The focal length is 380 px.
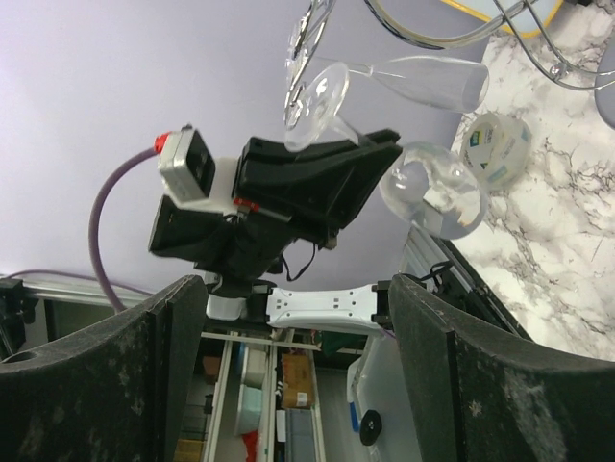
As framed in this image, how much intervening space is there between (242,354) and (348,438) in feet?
3.012

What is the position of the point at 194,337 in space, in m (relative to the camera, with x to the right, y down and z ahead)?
(-0.041, 0.037, 0.133)

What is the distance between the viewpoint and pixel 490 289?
556 mm

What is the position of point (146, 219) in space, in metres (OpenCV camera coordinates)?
(-0.355, -0.030, 0.812)

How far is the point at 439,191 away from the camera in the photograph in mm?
300

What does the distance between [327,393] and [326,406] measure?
0.111 m

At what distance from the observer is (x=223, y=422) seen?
249.9 cm

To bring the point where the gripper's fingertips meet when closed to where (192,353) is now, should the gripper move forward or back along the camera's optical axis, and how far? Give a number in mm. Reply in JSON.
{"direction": "back", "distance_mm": 18}

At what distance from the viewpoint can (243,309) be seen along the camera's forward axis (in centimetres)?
63.4

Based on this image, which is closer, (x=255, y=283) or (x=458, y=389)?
(x=458, y=389)

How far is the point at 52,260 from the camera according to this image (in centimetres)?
84.0

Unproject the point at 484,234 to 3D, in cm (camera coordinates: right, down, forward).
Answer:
(27.3, 0.1, 58.8)

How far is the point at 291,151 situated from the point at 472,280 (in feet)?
1.425

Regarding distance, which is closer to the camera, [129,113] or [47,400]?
[47,400]

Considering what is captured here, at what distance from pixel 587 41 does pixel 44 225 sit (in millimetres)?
995

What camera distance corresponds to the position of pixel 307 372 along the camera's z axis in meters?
2.625

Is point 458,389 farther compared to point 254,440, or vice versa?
point 254,440

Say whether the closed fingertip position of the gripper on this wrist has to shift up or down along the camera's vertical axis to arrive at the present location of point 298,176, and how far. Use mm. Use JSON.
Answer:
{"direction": "up", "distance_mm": 63}

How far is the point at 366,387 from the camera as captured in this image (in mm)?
1006

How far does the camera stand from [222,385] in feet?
8.329

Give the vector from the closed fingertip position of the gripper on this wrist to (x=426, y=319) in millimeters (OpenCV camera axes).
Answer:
(37, 3, -49)

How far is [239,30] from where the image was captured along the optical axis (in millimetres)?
668

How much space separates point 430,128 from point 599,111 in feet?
1.279

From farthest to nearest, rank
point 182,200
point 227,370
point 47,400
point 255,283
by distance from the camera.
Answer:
point 227,370
point 255,283
point 182,200
point 47,400

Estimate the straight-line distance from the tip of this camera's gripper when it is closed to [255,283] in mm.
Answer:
508

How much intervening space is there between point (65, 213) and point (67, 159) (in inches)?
4.76

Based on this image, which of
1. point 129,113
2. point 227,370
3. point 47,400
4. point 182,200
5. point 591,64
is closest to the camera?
point 47,400
